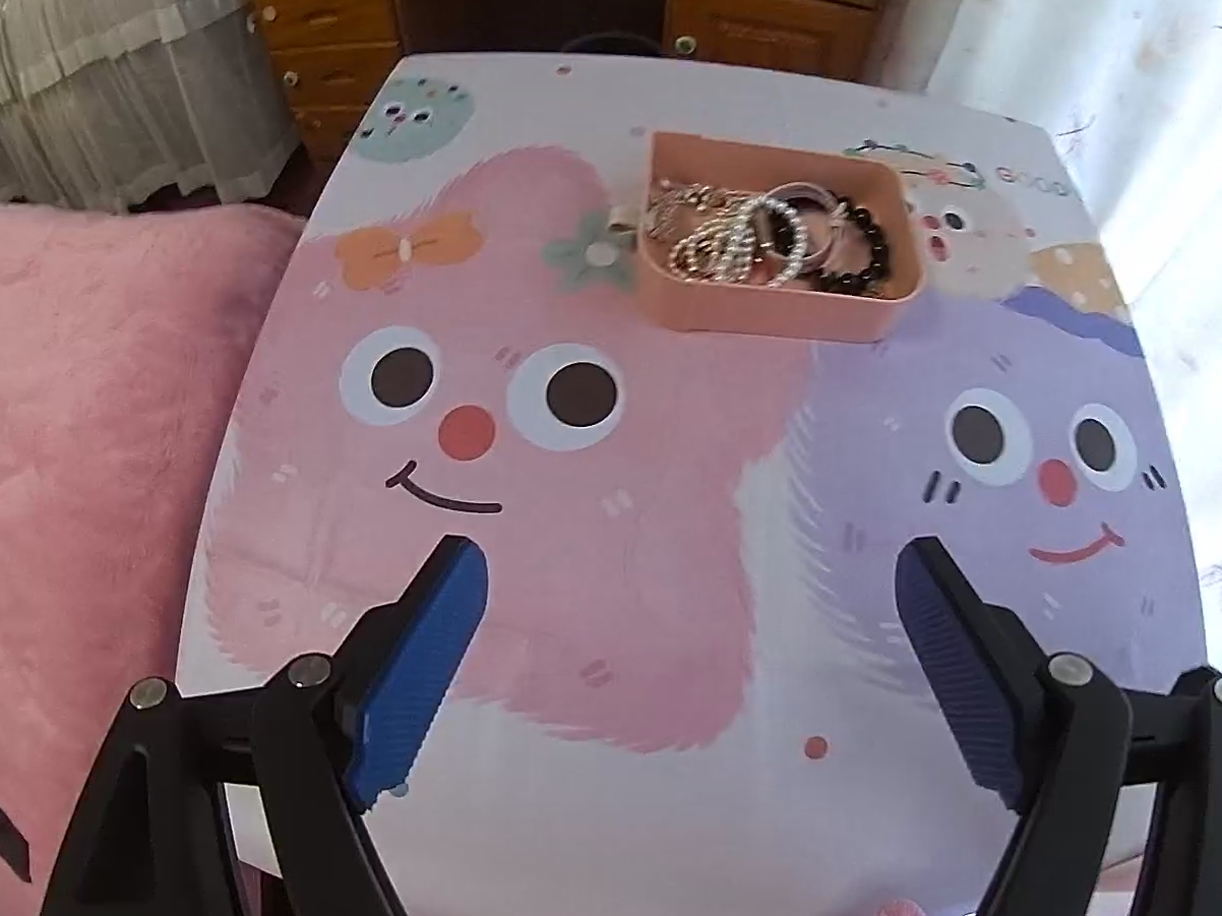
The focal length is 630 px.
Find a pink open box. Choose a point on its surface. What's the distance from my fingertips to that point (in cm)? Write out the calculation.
Where the fingertips would meet: at (693, 528), depth ≈ 13.1 cm
Pink open box: at (773, 312), depth ≈ 36.8 cm
Forward = object depth - fingertip depth = 36.8 - 13.1 = 23.7 cm
Right of the fingertips ≈ 4.7 cm
Down from the fingertips ≈ -6.6 cm
Distance = √(forward² + right² + down²) = √(23.7² + 4.7² + (-6.6)²) = 25.0 cm
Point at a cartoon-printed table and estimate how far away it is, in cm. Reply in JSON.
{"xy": [606, 844], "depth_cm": 23.7}
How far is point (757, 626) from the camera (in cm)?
30.2
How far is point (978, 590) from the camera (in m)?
0.32
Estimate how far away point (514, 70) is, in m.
0.51
